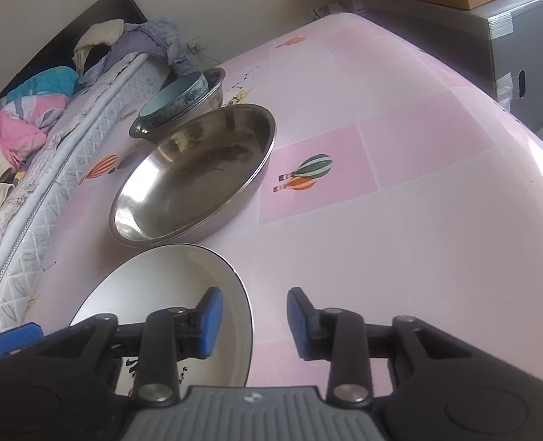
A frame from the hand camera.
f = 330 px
How much farther the spot at pixel (370, 90) is than the spot at pixel (517, 281) from the camera: 19 centimetres.
In this image, the depth of the spot at pixel (198, 235) is roughly 27 centimetres.
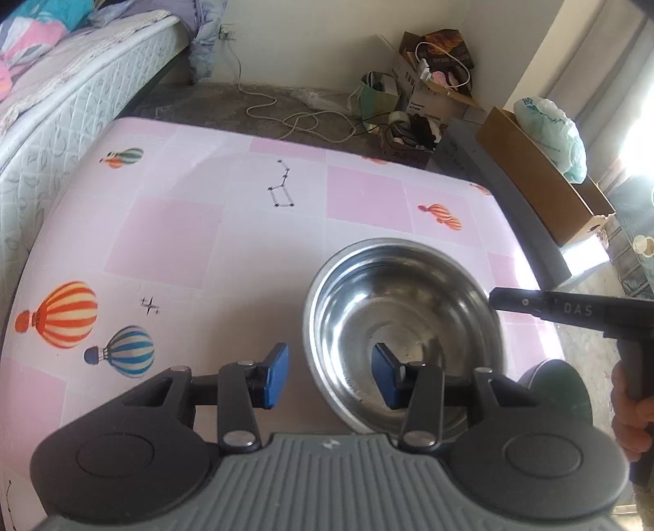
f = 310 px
How much farther the spot at pixel (307, 67) is than the spot at pixel (393, 380) from the camera: 119 centimetres.
In this image, the depth of the spot at pixel (484, 407) is roughly 7 centimetres.
